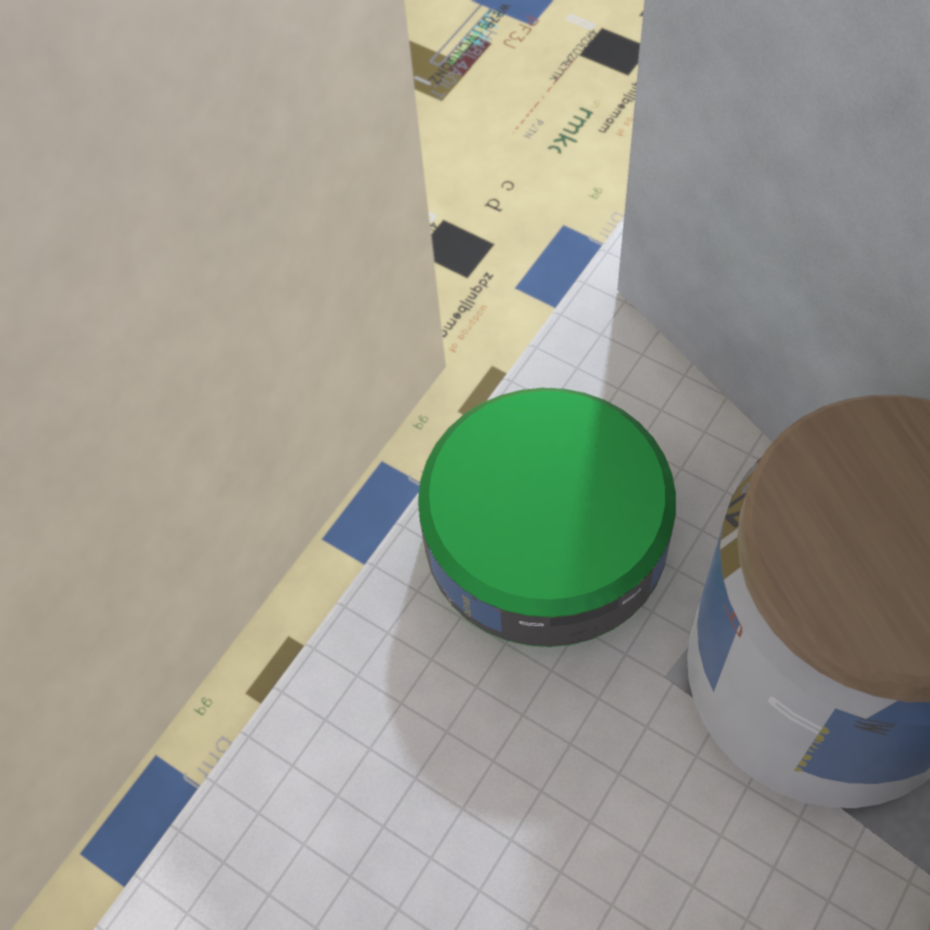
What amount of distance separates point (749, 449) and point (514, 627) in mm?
115

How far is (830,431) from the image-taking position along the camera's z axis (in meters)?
0.326

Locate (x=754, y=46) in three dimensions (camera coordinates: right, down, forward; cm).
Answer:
(7.8, -11.3, 33.5)

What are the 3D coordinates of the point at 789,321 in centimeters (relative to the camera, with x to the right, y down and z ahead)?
(10.3, -4.6, 39.6)

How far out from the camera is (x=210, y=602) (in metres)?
1.029

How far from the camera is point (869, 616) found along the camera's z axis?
30.1 cm

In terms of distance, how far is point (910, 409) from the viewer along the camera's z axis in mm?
328

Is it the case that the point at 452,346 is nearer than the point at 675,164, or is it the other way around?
the point at 675,164

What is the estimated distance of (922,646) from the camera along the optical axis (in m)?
0.296

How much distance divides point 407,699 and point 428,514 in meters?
0.062

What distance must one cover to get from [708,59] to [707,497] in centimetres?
15.5

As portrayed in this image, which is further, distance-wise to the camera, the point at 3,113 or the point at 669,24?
the point at 3,113

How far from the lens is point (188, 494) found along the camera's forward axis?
91.2 cm

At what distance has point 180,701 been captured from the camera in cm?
107.1

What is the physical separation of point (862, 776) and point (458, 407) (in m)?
0.887

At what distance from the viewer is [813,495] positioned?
0.317 metres

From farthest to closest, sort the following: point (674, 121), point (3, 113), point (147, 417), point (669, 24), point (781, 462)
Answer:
point (147, 417) > point (3, 113) > point (674, 121) > point (669, 24) > point (781, 462)

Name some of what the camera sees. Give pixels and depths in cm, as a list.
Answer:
- can [547,516]: 40.2 cm
